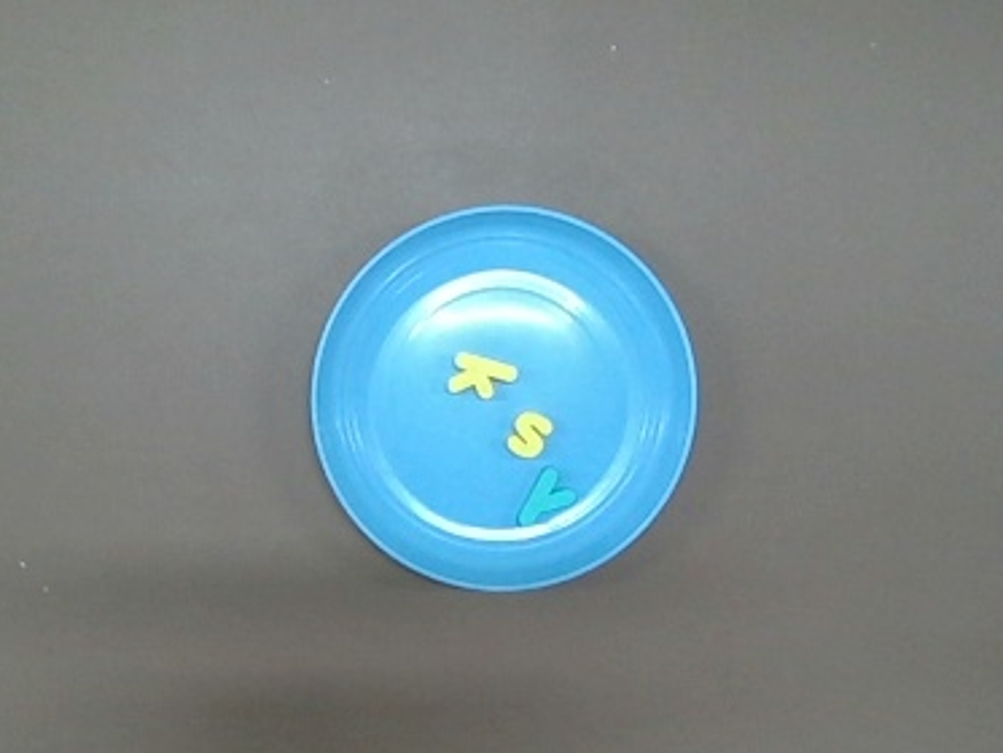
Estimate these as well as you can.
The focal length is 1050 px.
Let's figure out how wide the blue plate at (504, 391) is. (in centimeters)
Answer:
Somewhere near 19.6 cm.
